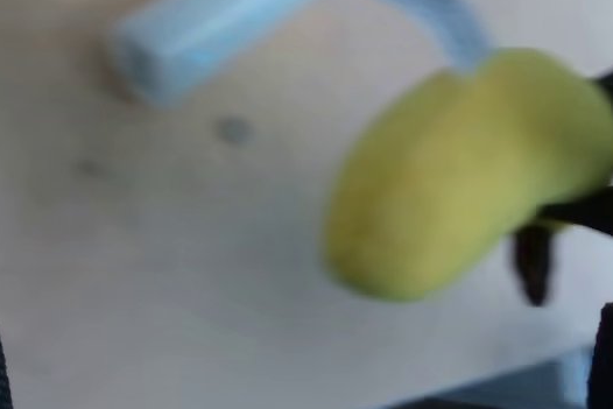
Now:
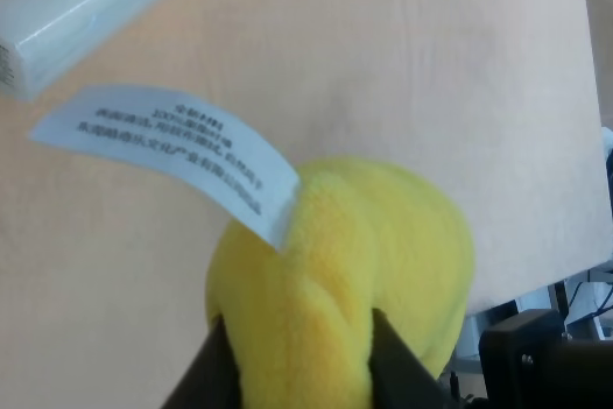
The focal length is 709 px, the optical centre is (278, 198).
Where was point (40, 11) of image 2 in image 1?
[182, 23]
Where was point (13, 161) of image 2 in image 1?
[149, 161]
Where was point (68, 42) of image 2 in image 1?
[204, 53]
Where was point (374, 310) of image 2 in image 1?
moved
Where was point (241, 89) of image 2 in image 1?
[357, 106]
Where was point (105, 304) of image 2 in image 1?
[222, 300]
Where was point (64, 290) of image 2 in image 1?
[187, 283]
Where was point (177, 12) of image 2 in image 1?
[301, 32]
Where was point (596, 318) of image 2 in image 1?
out of view
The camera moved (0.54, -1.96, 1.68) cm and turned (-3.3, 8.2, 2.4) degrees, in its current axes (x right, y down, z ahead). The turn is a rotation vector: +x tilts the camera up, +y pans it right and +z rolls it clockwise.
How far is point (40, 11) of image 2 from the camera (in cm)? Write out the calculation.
In image 1: (182, 23)
Lens distortion: small
Corrected for the turn = (182, 23) rotated by (3.3, -8.2, -2.4) degrees = (65, -21)
Parallax in y = -21 - 11 = -32 px
Pixels from centre = -21 - 198 = -219 px
Depth = (focal length * move down - pixels from centre * move ahead) / parallax = (709 * (-1.96) - (-219) * 1.68) / (-32) = (-1389.64 - (-367.92)) / (-32) = -1021.72 / (-32) = 31.9 cm
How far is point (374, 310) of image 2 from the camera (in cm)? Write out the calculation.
In image 1: it moved, so can't triangulate
Depth by eye ≈ 11.5 cm
